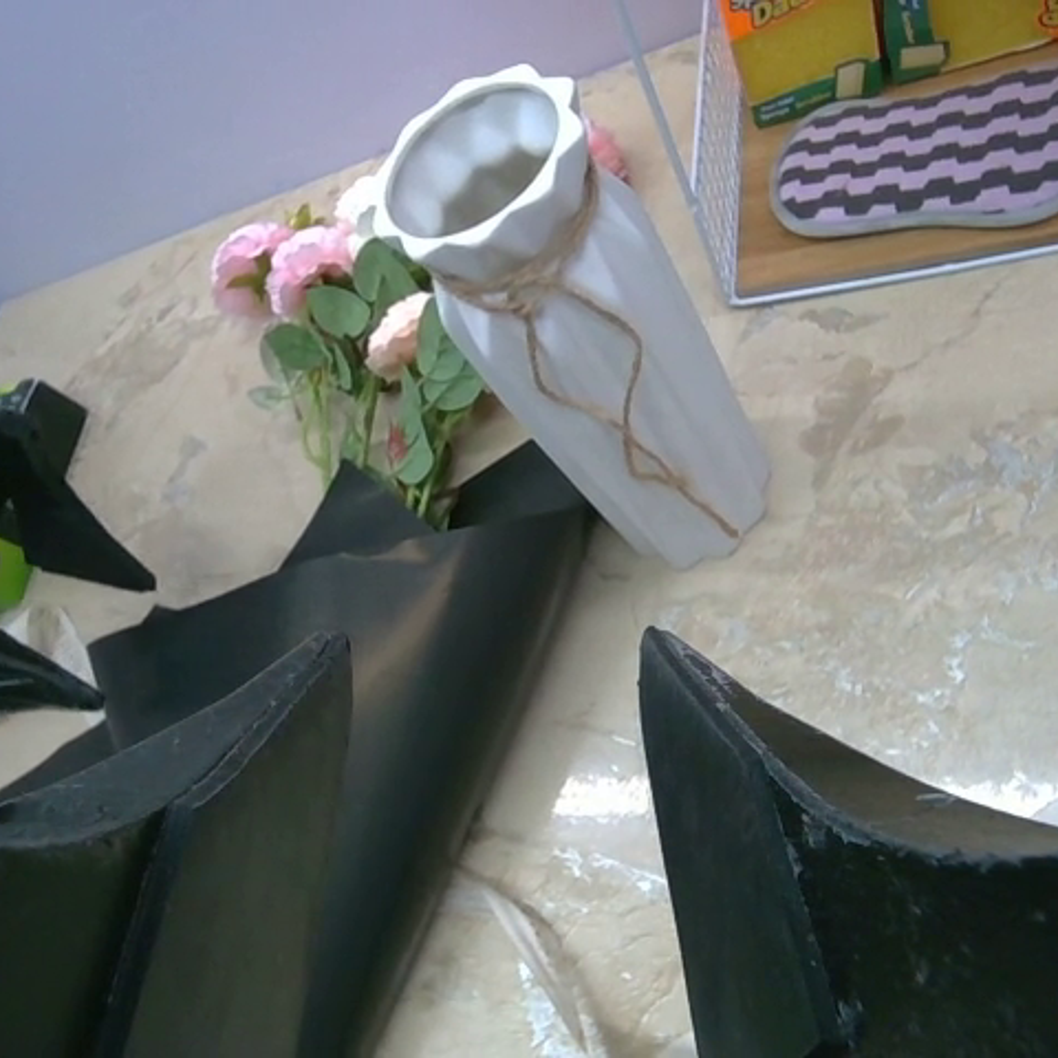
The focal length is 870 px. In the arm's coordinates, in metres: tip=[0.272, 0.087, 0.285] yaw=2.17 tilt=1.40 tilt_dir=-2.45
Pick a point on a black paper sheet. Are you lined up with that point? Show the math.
Black paper sheet: at (446, 616)
Where the gripper would land, going straight down: (800, 863)
Error right in the picture ~ -0.126 m
Error up in the picture ~ 0.107 m
Picture right, in the arm's axes = (cos(yaw), sin(yaw)) = (cos(2.17), sin(2.17)) = (-0.564, 0.826)
Picture up, in the arm's axes = (-sin(yaw), cos(yaw)) = (-0.826, -0.564)
Move = error right * picture right + error up * picture up = -0.126 * (-0.564, 0.826) + 0.107 * (-0.826, -0.564) = (-0.017, -0.164) m
Goal = tip + move = (0.272, 0.087) + (-0.017, -0.164) = (0.255, -0.077) m
Distance to move = sqrt((-0.017)**2 + (-0.164)**2) = 0.165 m
Lined up (within 0.02 m)? 0.165 >= 0.02, so no
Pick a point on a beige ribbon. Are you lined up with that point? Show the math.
Beige ribbon: at (519, 296)
Where the gripper would land, going straight down: (800, 863)
Error right in the picture ~ -0.019 m
Error up in the picture ~ 0.135 m
Picture right, in the arm's axes = (cos(yaw), sin(yaw)) = (cos(2.17), sin(2.17)) = (-0.564, 0.826)
Picture up, in the arm's axes = (-sin(yaw), cos(yaw)) = (-0.826, -0.564)
Move = error right * picture right + error up * picture up = -0.019 * (-0.564, 0.826) + 0.135 * (-0.826, -0.564) = (-0.101, -0.092) m
Goal = tip + move = (0.272, 0.087) + (-0.101, -0.092) = (0.171, -0.005) m
Distance to move = sqrt((-0.101)**2 + (-0.092)**2) = 0.137 m
Lined up (within 0.02 m)? 0.137 >= 0.02, so no
